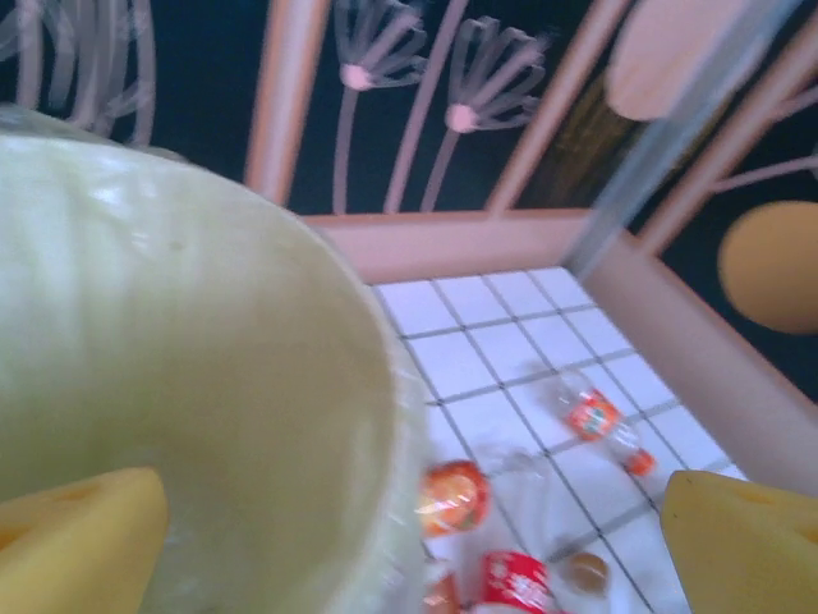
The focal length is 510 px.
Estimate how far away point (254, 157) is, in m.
0.492
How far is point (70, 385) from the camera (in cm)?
33.9
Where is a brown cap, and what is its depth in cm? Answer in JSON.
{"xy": [586, 569], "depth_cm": 46.9}
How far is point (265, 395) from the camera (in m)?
0.317
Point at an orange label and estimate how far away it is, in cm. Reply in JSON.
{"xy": [594, 416], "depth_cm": 60.6}
